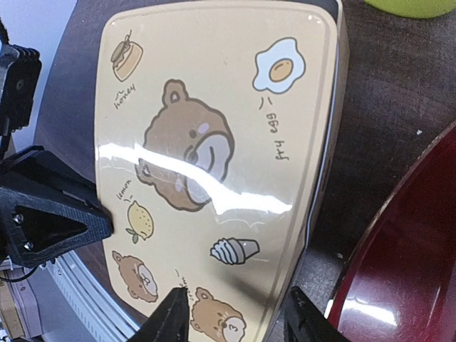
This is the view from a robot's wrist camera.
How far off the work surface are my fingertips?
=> 6.8 cm.
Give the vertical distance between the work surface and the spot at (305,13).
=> 8.0 cm.
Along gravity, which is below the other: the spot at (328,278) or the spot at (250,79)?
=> The spot at (328,278).
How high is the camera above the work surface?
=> 15.2 cm.
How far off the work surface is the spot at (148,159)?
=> 7.6 cm.
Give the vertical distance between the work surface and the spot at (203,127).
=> 7.5 cm.
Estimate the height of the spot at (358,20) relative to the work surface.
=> 0.0 cm.
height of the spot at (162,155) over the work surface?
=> 7.5 cm.
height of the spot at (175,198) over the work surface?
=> 7.0 cm.
